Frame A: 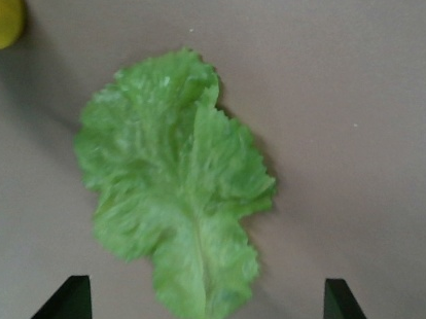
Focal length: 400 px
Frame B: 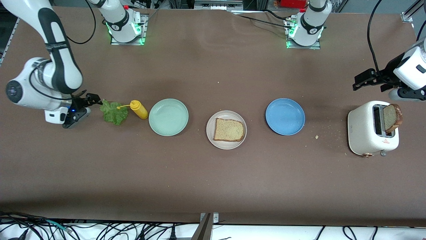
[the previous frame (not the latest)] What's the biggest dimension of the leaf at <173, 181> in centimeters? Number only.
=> 15.2
